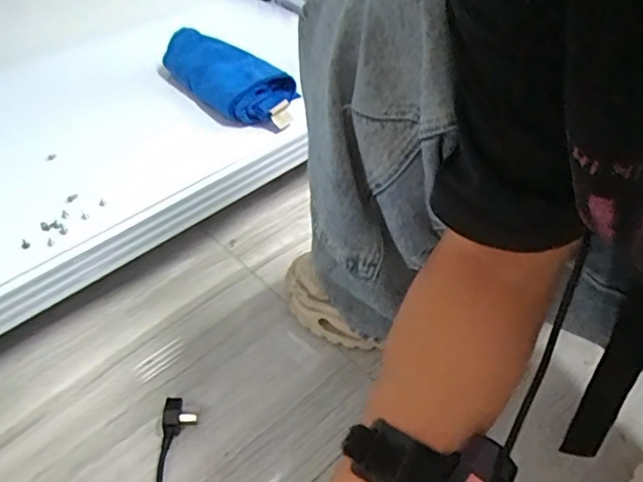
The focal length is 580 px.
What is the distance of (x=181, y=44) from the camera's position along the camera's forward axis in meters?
0.79

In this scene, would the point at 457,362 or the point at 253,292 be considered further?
the point at 253,292

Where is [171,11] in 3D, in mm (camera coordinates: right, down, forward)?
(-244, -374, 941)

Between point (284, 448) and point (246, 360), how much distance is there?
116mm

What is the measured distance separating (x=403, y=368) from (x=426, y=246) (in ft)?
0.40

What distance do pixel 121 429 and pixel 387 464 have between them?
367 mm

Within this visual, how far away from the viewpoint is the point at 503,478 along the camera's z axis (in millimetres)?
333

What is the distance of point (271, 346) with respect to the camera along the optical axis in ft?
2.24

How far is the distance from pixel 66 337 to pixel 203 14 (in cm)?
63.1

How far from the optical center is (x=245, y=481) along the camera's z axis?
574 millimetres

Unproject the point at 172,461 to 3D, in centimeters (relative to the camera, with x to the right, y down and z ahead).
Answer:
(-15.0, 22.2, 58.0)

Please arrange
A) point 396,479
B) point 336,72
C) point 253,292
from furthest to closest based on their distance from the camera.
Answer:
point 253,292 > point 336,72 > point 396,479

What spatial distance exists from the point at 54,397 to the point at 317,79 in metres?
0.46

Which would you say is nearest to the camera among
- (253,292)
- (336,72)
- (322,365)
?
(336,72)

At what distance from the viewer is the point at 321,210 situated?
1.623 feet

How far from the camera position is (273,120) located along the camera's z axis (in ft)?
2.42

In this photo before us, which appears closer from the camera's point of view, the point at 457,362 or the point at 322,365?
the point at 457,362

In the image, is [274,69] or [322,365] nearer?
[322,365]

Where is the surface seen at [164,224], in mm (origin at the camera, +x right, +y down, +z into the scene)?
(-179, -19, 658)

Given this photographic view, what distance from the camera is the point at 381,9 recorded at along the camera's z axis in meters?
0.33

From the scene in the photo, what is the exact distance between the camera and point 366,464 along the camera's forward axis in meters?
0.34

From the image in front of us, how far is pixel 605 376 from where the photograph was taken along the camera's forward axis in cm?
47.2

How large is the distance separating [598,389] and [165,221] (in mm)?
469
